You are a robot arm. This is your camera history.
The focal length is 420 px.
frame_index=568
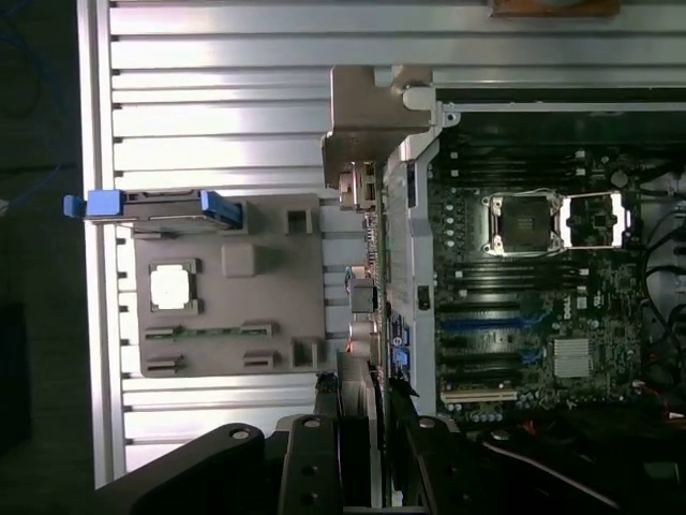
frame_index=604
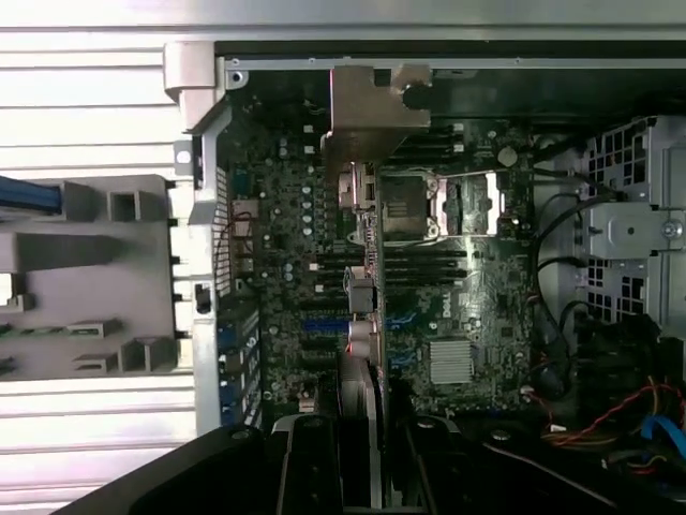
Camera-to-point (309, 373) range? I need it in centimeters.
43.7
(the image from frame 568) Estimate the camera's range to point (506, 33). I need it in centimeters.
51.2
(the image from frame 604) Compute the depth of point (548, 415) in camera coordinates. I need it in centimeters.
42.7
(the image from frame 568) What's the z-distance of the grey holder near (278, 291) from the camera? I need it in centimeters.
49.9
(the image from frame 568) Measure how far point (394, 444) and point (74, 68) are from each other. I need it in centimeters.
163.2
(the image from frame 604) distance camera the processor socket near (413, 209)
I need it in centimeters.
42.9
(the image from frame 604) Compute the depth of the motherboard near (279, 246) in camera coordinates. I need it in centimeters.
42.8
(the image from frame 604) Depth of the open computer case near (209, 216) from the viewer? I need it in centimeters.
28.2
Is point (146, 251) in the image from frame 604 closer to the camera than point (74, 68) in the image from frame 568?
Yes
